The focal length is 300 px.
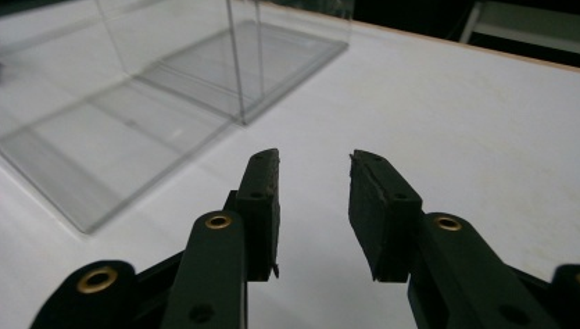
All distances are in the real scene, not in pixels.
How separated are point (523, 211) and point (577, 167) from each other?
0.070 metres

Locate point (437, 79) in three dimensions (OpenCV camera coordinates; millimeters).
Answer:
(148, -85, 300)

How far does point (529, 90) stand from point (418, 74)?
0.333 ft

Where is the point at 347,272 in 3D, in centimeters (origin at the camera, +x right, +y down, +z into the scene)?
(3.0, 5.6, 15.5)

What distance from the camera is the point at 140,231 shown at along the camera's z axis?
0.174 meters

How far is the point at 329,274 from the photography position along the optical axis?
0.509 ft

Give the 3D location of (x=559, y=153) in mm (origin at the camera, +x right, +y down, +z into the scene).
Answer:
(199, -8, 220)

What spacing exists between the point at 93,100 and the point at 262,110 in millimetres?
159

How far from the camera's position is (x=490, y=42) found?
1.456 m

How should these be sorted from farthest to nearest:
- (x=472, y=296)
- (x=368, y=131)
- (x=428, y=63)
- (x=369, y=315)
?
(x=428, y=63) → (x=368, y=131) → (x=369, y=315) → (x=472, y=296)

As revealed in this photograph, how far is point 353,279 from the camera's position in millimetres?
153

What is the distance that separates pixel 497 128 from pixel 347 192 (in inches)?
5.81

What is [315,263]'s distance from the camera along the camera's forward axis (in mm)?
159

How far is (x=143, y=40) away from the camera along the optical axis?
0.294m

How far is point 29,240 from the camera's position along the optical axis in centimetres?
16.9

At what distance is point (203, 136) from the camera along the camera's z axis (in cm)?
23.6

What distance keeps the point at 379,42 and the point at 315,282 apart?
0.317m

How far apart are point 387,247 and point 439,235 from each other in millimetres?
15

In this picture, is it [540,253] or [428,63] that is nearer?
[540,253]

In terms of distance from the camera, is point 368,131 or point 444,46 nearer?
point 368,131

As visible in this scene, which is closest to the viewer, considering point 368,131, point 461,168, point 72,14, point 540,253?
point 540,253

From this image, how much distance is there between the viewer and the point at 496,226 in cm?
17.5

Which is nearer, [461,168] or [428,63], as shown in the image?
[461,168]
